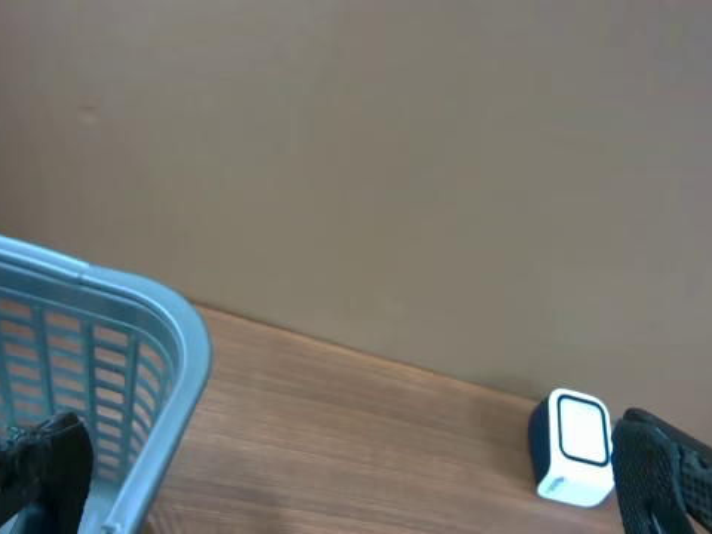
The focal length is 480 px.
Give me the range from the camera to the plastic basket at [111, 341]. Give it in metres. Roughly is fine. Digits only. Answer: 0.35
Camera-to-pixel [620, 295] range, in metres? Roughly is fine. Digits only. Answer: 0.59
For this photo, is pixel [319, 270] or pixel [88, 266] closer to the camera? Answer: pixel [88, 266]
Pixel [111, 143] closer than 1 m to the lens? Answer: Yep.
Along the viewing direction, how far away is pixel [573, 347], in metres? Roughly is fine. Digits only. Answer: 0.66
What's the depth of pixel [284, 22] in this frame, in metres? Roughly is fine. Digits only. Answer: 0.45
